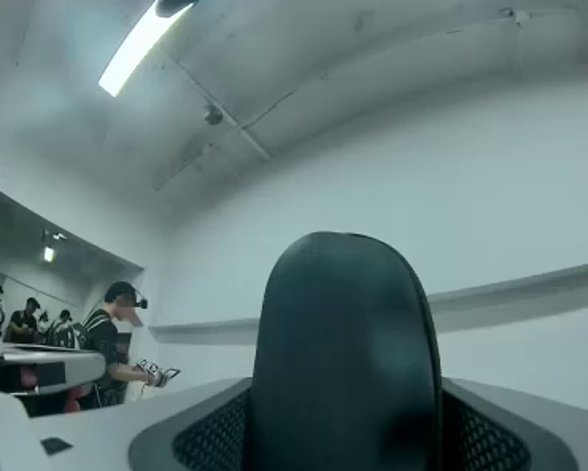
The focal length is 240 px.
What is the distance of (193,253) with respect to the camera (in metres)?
2.59

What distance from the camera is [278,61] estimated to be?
5.885 ft

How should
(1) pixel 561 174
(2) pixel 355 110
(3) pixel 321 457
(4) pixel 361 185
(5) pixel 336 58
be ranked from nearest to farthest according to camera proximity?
1. (3) pixel 321 457
2. (1) pixel 561 174
3. (4) pixel 361 185
4. (5) pixel 336 58
5. (2) pixel 355 110

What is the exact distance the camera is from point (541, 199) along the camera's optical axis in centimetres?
78.1

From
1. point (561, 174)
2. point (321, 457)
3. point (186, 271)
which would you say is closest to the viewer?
point (321, 457)

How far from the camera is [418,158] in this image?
1369 mm

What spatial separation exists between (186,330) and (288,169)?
6.147 feet

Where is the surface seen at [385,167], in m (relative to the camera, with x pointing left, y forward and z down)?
(-0.593, 1.500, -0.463)

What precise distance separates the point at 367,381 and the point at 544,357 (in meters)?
1.23

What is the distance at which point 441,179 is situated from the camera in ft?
3.93

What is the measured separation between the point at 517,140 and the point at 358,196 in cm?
105.5

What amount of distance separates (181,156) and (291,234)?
200.6 centimetres

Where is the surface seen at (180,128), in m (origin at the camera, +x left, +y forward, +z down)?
(1.259, 2.516, -1.167)

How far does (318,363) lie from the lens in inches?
3.37

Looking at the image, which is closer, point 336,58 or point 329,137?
point 336,58

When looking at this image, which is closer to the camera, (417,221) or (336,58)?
(417,221)

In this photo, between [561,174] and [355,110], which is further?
[355,110]

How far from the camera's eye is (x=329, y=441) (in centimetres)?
6.9

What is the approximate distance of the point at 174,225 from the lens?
3366mm

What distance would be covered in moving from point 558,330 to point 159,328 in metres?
3.28

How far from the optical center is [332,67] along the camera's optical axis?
5.668ft

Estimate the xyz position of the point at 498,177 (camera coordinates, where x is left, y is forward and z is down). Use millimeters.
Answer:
(-1056, 977, -342)

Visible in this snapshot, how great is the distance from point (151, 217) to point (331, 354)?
362.4 centimetres
